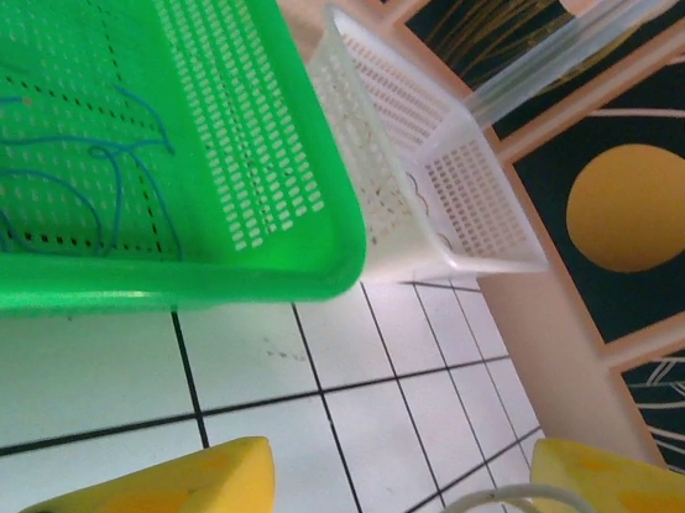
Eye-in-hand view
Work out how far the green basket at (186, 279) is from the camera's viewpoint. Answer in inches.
6.8

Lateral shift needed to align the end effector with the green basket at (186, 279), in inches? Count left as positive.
+3.0

